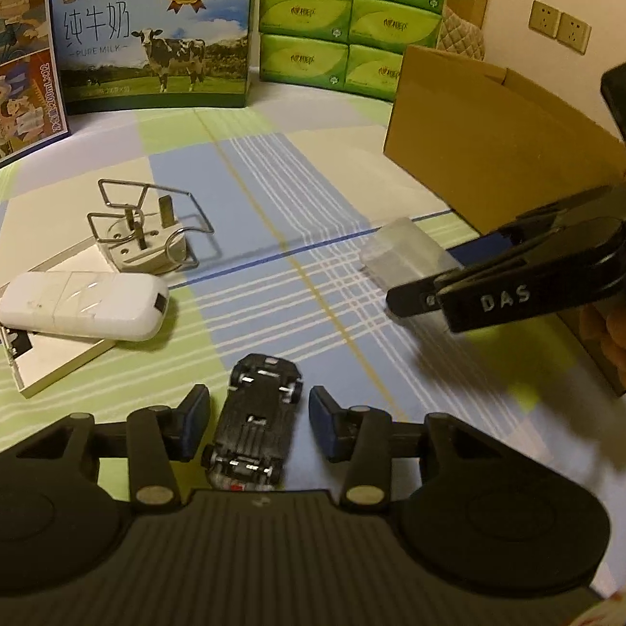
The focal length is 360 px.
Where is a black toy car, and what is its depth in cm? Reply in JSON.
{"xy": [246, 455], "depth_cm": 13.1}
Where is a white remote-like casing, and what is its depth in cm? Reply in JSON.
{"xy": [102, 305], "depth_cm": 17.7}
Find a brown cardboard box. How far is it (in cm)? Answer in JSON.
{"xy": [482, 136], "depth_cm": 22.5}
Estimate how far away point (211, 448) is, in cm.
13.4
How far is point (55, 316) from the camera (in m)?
0.17
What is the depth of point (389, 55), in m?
0.40
